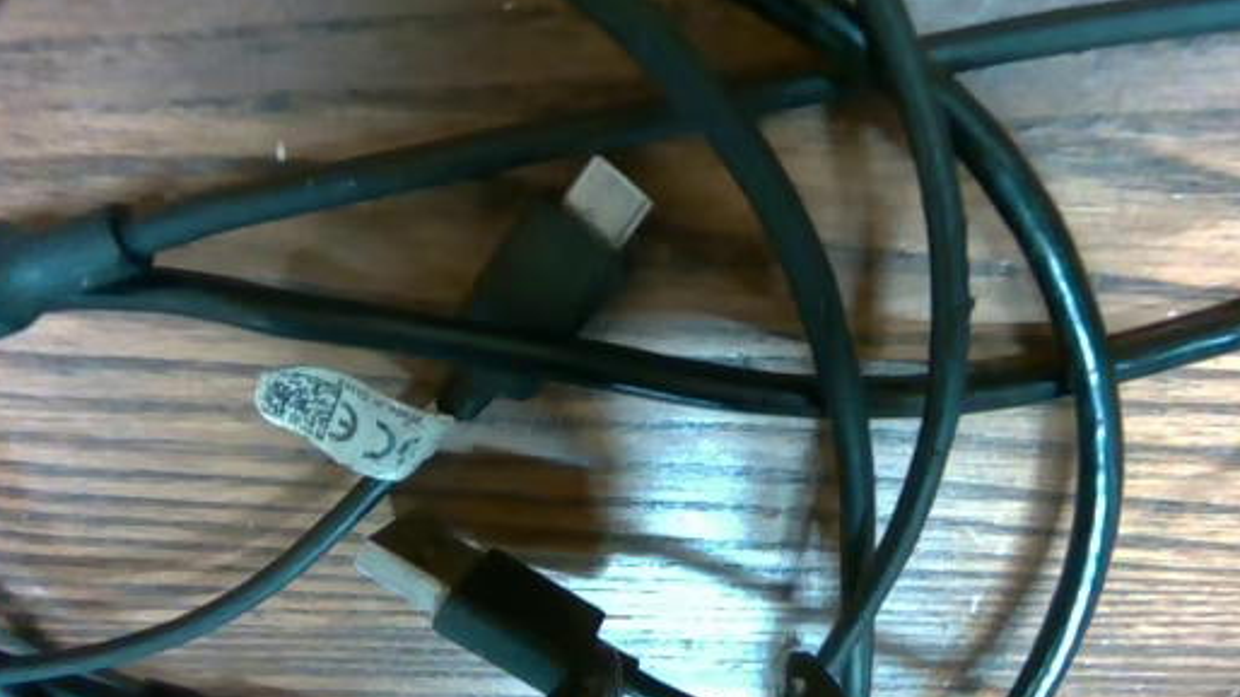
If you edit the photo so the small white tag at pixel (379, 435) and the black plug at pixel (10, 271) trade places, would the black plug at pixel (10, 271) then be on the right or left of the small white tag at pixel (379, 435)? Right
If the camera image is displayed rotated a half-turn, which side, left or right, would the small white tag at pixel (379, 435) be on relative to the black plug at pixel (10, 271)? Left
